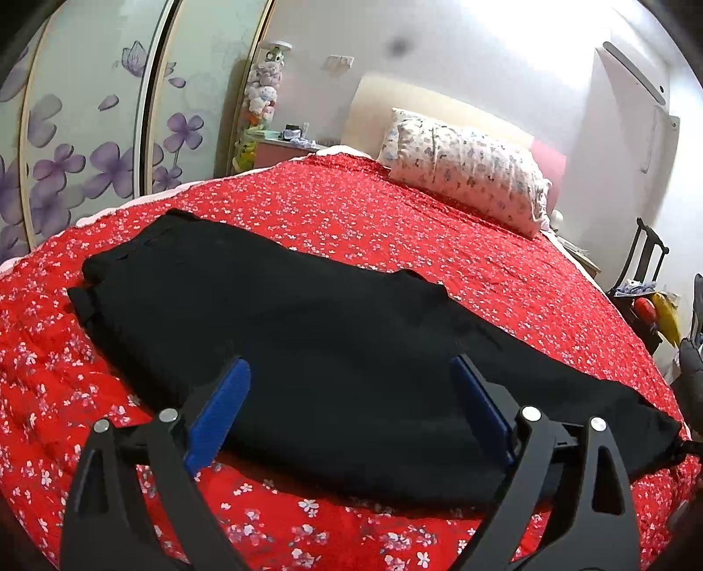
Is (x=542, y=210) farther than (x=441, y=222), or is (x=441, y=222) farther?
(x=542, y=210)

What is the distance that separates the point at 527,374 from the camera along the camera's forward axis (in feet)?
0.76

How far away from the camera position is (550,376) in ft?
0.76

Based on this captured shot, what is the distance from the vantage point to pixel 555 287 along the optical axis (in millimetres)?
561

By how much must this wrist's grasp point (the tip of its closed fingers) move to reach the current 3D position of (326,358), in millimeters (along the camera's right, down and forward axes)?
(-17, 17, 61)

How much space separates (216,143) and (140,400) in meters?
2.02

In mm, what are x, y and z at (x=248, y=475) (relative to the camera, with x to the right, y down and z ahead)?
(-55, 101, 111)

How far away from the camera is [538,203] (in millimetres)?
887

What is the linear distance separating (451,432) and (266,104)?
1.99 meters

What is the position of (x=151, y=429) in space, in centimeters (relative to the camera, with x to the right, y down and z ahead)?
(-6.0, 4.3, 5.6)

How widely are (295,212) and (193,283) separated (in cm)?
30.3

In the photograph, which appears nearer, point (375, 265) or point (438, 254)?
point (375, 265)

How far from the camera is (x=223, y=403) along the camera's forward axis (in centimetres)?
8.4

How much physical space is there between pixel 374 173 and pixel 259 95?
113.9cm

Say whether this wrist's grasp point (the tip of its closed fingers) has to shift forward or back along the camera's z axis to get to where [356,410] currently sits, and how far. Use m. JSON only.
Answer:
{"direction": "forward", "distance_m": 0.029}

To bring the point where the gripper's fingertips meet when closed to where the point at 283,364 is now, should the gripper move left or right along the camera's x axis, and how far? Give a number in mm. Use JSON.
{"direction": "left", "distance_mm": 45}

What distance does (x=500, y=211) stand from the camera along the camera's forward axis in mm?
936

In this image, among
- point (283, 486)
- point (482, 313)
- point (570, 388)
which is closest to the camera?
point (283, 486)

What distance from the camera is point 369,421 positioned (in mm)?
156

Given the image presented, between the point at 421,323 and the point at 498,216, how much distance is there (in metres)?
0.93

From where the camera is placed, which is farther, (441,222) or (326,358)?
(441,222)

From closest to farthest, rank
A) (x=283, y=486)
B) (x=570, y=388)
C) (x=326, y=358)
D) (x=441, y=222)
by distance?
1. (x=283, y=486)
2. (x=326, y=358)
3. (x=570, y=388)
4. (x=441, y=222)

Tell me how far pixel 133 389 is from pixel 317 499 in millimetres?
134

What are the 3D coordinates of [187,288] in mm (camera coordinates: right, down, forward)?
(-138, 1, 199)

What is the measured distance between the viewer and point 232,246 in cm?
25.7

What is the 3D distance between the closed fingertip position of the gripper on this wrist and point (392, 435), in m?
0.07

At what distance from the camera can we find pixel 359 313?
0.23m
